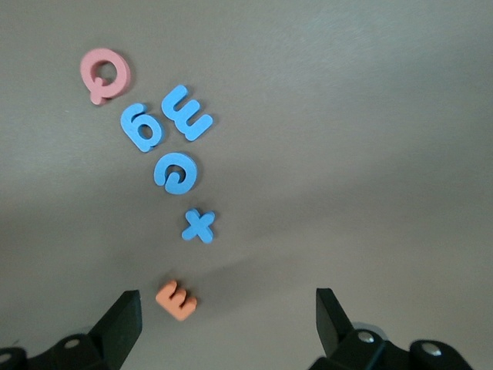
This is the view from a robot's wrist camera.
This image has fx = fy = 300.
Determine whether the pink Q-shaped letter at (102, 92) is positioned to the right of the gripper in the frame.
No.
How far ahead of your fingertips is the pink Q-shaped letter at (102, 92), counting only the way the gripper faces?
About 6.2 cm, forward only.
